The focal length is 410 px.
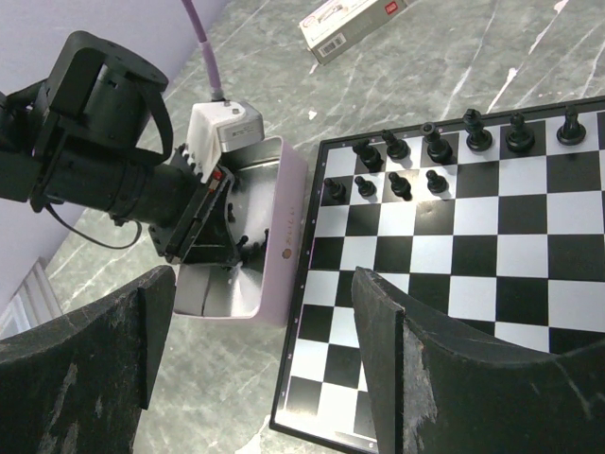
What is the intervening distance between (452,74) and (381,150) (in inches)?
4.11

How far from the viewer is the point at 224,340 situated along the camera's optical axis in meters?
0.428

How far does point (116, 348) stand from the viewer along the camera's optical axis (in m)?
0.095

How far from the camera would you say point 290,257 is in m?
0.403

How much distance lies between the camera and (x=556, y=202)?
0.302 metres

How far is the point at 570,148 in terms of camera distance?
31.1 cm

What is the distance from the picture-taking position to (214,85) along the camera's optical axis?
1.183 ft

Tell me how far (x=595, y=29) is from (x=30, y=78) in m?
0.670

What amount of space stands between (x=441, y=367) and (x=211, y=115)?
0.302 meters

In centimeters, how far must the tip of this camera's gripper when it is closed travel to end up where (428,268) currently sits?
21.5

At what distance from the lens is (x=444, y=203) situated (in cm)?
34.4

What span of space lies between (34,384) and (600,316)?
1.009 feet

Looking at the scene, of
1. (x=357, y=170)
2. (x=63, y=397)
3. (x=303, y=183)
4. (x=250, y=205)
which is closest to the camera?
(x=63, y=397)

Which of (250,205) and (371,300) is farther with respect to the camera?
(250,205)

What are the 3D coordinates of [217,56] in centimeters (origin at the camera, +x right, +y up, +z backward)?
(-13.4, 26.9, -63.6)

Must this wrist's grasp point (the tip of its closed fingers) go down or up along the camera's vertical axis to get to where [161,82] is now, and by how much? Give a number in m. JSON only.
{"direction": "up", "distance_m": 0.122}

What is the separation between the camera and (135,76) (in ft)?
0.899

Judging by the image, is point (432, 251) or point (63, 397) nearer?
point (63, 397)

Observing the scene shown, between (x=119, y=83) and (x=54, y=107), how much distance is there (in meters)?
0.046

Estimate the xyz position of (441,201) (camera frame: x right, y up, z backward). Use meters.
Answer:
(0.114, 0.021, -0.345)

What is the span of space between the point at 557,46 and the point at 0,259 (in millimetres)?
810

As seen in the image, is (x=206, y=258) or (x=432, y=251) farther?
(x=206, y=258)

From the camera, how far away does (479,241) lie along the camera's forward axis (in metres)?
0.319

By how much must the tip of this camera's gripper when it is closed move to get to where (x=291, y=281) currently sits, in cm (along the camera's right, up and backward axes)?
(0.3, -3.4, -24.9)

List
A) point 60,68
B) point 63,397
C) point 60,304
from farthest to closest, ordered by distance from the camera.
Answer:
point 60,304 > point 60,68 > point 63,397

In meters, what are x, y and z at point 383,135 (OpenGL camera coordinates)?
(0.070, 0.080, -0.362)

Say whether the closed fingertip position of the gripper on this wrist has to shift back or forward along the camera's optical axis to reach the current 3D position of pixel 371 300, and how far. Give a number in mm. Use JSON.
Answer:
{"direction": "back", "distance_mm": 29}
